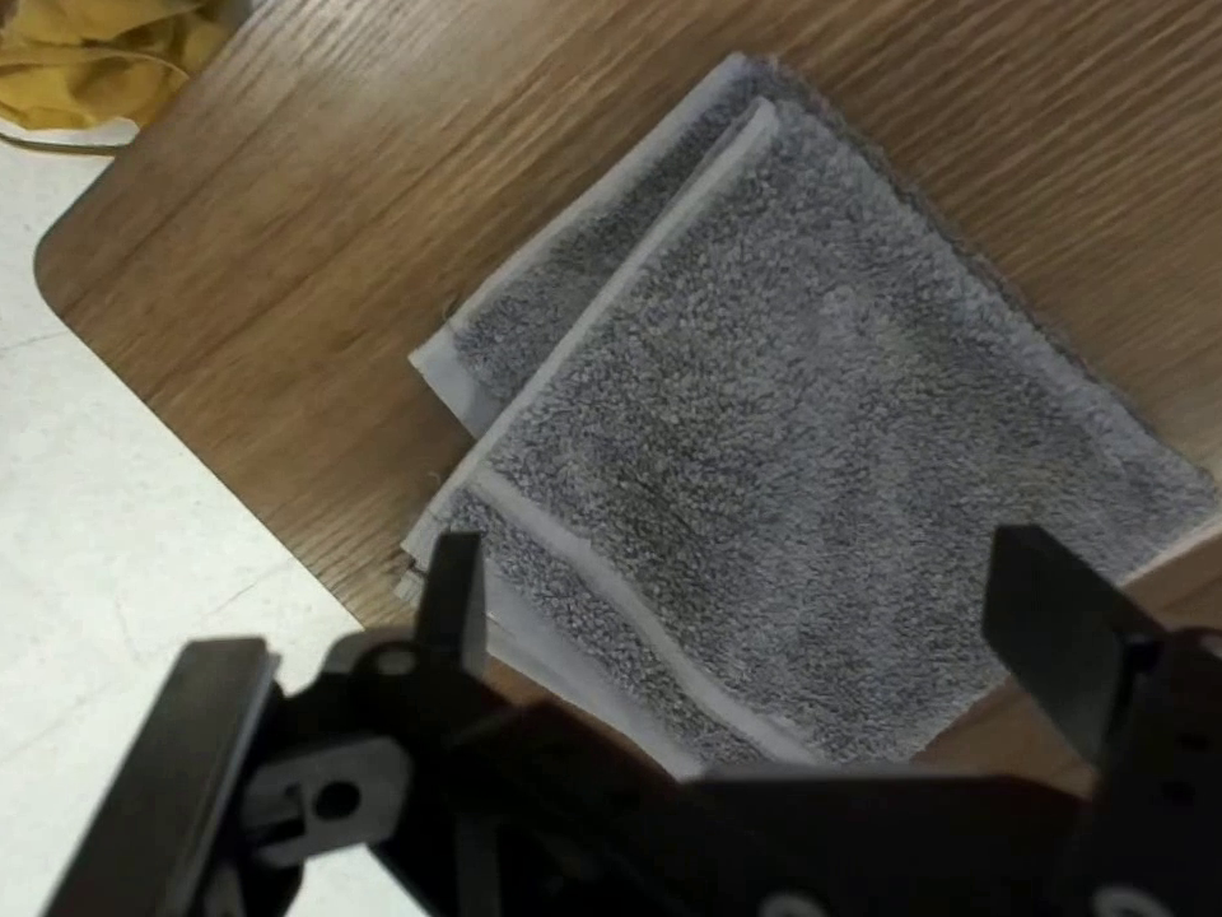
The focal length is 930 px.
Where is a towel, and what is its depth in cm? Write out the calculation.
Pixel: (766, 447)
Endpoints: (590, 302), (987, 688)
Apparent span = sqrt((987 - 590)^2 + (688 - 302)^2) = 554 px
Actual span: about 14.9 cm
Distance from the camera = focal length * actual span / apparent span = 930 * 14.9 / 554 = 25.0 cm
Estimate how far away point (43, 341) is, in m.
1.032
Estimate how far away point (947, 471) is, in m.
0.232
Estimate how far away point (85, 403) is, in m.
1.056
